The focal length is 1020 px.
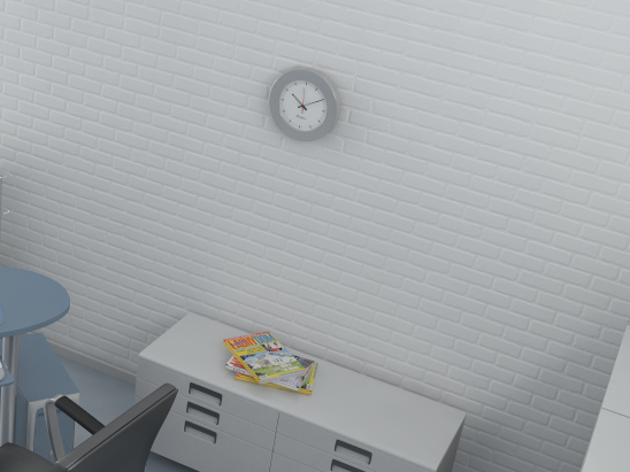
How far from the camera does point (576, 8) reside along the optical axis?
132 inches

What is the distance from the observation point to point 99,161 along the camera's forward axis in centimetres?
432

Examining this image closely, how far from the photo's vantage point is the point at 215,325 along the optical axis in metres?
4.26

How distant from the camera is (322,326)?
4.16 meters

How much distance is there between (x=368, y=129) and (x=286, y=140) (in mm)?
343

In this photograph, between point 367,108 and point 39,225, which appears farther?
point 39,225

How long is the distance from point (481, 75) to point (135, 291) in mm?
1841

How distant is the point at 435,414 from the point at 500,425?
0.90ft

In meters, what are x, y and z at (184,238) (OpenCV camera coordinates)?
(-0.55, 0.01, 4.28)

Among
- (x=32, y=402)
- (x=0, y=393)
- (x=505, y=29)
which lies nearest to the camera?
(x=505, y=29)

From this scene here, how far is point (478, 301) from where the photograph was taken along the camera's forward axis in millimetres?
3848

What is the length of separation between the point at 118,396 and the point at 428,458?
154 cm

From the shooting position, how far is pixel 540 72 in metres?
3.47

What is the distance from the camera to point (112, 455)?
2.82 metres

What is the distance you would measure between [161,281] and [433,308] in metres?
1.22

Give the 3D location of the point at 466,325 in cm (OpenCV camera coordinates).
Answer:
(57, 34, 390)

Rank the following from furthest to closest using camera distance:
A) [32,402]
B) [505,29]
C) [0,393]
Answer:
[0,393] > [32,402] > [505,29]

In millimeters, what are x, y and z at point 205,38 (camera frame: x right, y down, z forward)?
(-425, -766, 3926)

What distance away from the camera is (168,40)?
3.99 meters

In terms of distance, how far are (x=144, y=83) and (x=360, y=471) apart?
1.75 meters

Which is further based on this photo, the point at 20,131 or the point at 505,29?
the point at 20,131

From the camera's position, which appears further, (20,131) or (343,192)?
(20,131)

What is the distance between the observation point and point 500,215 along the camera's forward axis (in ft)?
12.1
